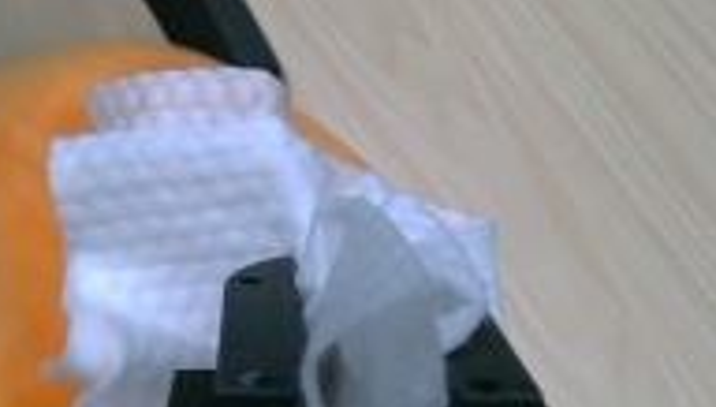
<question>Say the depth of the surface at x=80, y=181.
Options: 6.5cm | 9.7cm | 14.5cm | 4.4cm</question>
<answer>9.7cm</answer>
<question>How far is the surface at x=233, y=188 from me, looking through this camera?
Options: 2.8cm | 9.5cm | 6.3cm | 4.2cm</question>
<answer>9.5cm</answer>
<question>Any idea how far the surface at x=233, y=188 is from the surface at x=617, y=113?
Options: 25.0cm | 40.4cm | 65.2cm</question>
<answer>25.0cm</answer>
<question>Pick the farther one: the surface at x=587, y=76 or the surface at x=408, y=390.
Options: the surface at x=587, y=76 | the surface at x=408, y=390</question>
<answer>the surface at x=587, y=76</answer>
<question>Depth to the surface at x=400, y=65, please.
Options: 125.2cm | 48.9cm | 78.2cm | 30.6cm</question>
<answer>30.6cm</answer>
